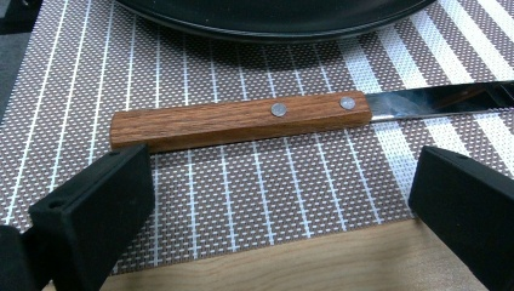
* **width of the wooden handle at (173, 129):** 0.015 m
* **the wooden handle at (173, 129) camera depth:** 0.094 m
* **longest extent of the wooden handle at (173, 129):** 0.096 m
